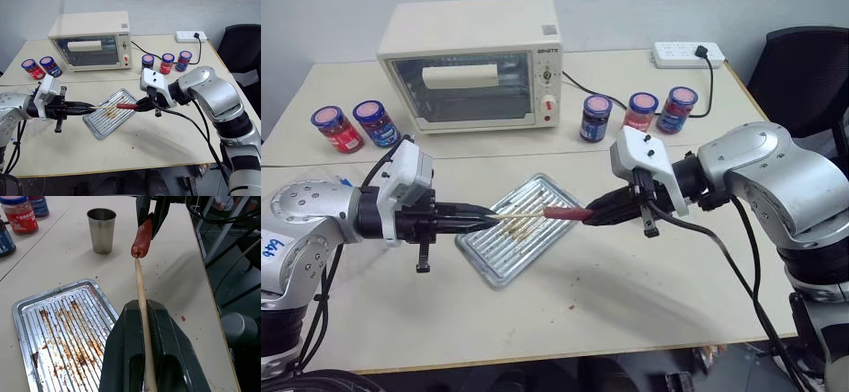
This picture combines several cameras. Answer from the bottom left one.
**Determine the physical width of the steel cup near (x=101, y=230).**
5.0 cm.

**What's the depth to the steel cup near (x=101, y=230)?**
33.4 cm.

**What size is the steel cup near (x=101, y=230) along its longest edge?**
9.9 cm.

